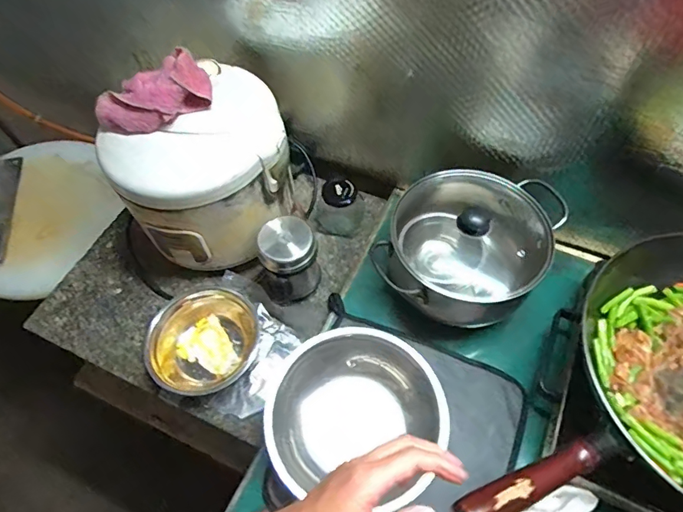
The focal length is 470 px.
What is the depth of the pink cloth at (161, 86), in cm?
60.0
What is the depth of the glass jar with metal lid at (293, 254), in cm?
70.5
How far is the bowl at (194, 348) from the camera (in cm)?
69.8
